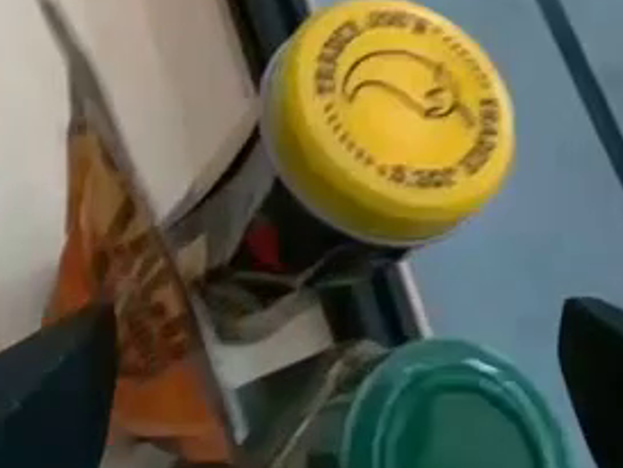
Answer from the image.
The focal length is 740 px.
I need the width of the yellow cap near (x=389, y=113).
1) 0.080 m 2) 0.047 m 3) 0.028 m 4) 0.017 m
-> 2
What's the range from the camera to the yellow cap near (x=389, y=113)?
1) 0.418 m 2) 0.080 m 3) 0.241 m 4) 0.139 m
-> 4
How much distance separates the camera from the yellow-capped jar near (x=375, y=160)?
1) 0.053 m 2) 0.134 m 3) 0.084 m
-> 2
